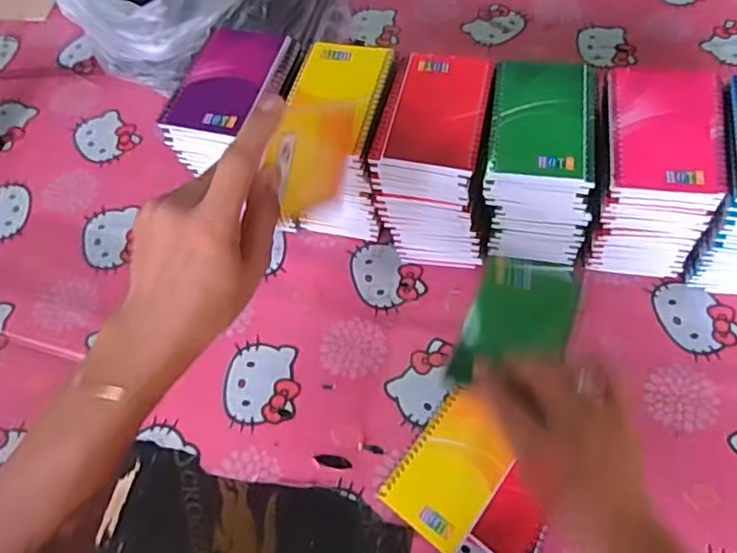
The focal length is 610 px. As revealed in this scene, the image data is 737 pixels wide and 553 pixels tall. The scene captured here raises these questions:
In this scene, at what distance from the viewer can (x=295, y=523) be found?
0.571 metres

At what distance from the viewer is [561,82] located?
1.754 ft

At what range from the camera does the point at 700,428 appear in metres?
0.553

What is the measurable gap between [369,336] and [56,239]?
0.399 metres

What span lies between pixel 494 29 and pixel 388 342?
1.577ft

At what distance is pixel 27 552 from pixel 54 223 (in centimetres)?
49.6

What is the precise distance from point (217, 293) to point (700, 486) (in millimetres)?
452

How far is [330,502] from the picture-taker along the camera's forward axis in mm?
574

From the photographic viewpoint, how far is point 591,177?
493 mm

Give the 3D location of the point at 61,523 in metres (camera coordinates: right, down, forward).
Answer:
(-0.164, 0.132, 0.366)

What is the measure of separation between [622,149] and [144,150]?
591mm

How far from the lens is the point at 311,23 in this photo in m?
0.811

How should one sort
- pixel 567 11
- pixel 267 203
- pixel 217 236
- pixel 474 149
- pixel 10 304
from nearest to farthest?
1. pixel 217 236
2. pixel 267 203
3. pixel 474 149
4. pixel 10 304
5. pixel 567 11

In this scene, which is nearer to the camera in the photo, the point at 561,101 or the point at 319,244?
the point at 561,101

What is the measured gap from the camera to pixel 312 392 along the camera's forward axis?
62.0cm

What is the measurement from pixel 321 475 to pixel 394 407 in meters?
0.089

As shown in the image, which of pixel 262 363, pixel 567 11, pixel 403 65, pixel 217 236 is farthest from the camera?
pixel 567 11

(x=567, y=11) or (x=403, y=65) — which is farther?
(x=567, y=11)

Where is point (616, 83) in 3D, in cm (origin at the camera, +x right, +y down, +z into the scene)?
(22.6, -17.5, 51.8)

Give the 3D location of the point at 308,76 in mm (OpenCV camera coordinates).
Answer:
(-54, -194, 578)

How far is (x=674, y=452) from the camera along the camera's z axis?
549 mm

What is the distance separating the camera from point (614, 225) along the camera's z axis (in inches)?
21.37
